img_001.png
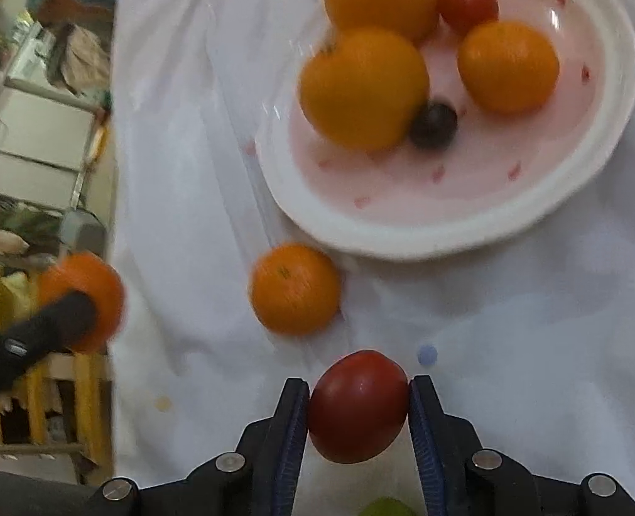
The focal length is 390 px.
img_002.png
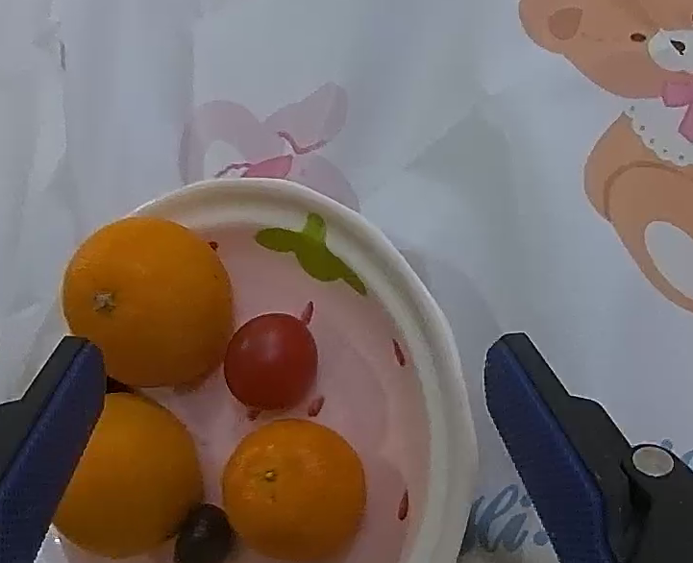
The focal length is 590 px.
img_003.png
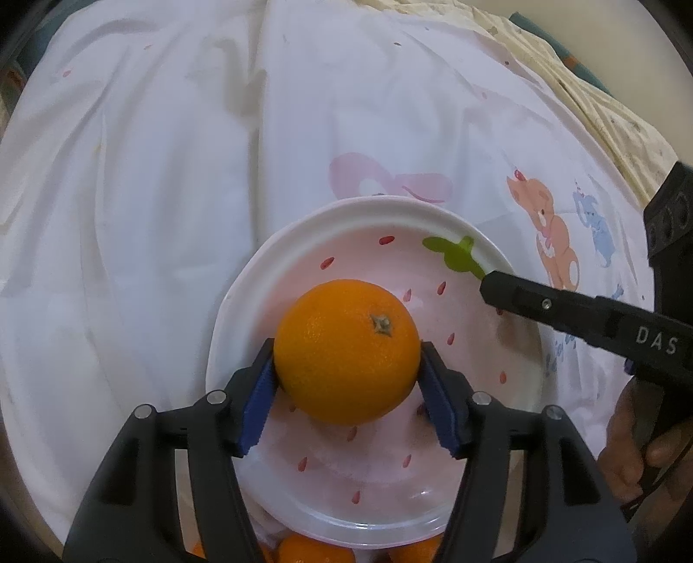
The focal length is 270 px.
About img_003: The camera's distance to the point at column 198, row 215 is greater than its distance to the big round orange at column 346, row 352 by 39 millimetres.
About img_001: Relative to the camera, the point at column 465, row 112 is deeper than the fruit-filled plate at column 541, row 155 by 30 millimetres.
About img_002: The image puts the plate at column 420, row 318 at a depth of 167 millimetres.
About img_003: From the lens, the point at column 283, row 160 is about 143 millimetres away.
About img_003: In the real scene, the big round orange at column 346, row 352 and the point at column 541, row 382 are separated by 150 millimetres, point to point.
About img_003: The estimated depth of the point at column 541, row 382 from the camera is 137 millimetres.
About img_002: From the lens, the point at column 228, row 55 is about 256 millimetres away.
